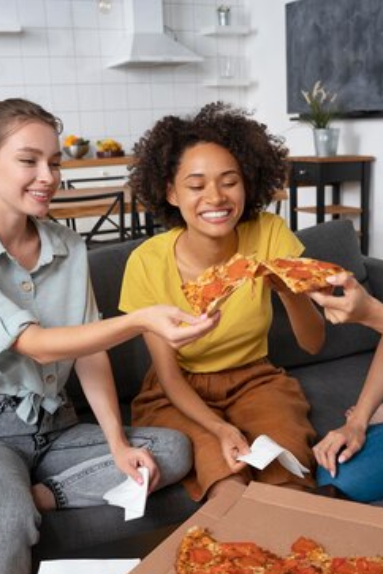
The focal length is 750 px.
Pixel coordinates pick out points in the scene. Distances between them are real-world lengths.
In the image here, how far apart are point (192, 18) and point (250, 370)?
5.48m

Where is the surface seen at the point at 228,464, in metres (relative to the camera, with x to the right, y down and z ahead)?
(0.08, 0.40, 1.67)

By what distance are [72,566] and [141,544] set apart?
14 centimetres

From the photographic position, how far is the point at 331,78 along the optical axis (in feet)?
19.3

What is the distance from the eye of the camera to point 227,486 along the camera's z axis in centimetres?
140

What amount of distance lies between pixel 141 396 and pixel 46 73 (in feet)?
16.1

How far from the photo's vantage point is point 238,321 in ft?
6.41

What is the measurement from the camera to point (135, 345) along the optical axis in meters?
2.25

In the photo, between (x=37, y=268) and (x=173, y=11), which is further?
(x=173, y=11)

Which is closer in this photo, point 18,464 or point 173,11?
point 18,464

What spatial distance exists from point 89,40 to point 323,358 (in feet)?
15.6

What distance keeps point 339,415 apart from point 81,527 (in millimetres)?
846

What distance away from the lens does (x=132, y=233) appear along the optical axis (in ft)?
15.8

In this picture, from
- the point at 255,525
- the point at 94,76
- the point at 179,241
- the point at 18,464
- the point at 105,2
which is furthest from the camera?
the point at 94,76

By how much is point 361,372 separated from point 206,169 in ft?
3.10

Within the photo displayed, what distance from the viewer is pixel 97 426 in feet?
6.04

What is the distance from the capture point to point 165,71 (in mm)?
6788

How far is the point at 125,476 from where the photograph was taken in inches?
64.7

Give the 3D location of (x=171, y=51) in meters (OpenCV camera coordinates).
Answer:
(-0.16, -1.94, 6.51)

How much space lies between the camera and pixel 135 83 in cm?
670

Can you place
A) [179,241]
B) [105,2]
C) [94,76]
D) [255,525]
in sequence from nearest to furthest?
[255,525]
[179,241]
[105,2]
[94,76]

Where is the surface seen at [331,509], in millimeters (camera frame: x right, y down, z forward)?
(249, 396, 1295)

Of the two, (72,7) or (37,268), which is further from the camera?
(72,7)
